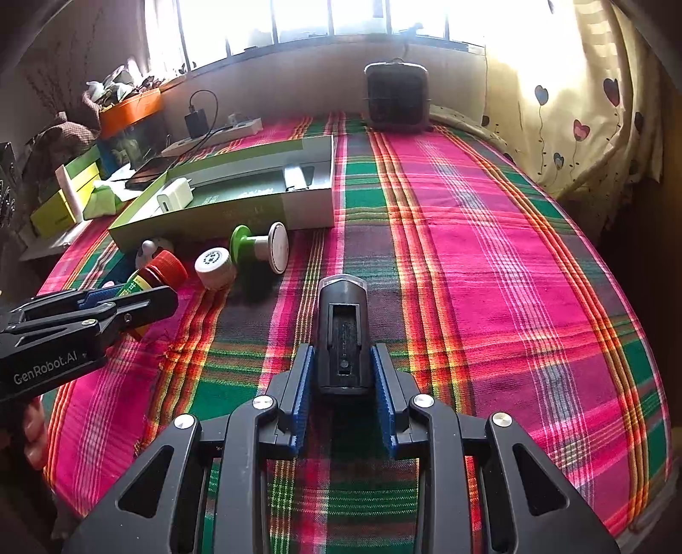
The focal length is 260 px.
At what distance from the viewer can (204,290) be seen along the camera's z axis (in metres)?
0.169

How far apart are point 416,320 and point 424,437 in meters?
0.081

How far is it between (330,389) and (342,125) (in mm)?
508

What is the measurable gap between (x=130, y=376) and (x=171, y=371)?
3.8 centimetres

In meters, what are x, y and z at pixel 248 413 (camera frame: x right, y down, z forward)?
(-0.028, 0.039, 0.070)

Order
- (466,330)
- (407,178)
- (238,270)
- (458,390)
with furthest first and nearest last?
(407,178), (238,270), (466,330), (458,390)

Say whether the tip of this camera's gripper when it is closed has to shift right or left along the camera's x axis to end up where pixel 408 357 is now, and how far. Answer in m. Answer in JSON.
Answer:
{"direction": "right", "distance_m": 0.034}

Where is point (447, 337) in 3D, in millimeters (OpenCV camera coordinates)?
(58, 28, 131)

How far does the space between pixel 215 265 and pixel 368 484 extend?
0.504ft

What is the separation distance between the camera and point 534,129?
14.00 inches

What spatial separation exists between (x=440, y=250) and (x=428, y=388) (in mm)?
103

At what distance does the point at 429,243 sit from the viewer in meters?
0.184

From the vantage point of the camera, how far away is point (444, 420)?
0.066 meters

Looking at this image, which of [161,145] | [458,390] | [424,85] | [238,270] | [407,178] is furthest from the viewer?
[161,145]

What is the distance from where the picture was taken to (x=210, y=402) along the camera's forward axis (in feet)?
0.376

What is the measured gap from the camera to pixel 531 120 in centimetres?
35.1

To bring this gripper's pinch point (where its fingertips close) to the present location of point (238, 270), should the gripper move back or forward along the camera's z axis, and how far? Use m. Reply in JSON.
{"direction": "forward", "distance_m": 0.050}

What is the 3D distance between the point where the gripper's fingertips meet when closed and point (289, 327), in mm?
35

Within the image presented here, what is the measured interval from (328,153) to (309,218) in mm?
142

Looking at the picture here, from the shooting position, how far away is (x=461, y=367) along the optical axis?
0.388 ft

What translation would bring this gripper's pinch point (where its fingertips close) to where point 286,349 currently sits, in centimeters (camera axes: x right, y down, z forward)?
(-2.9, -0.3, 0.6)

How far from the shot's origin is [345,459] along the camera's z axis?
0.311 ft

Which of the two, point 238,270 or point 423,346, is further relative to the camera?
point 238,270

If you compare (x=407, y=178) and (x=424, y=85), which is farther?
(x=424, y=85)

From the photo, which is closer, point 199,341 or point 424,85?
point 199,341

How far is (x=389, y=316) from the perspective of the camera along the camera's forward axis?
144 millimetres

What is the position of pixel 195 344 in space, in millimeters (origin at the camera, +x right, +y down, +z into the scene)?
(-88, 35, 139)
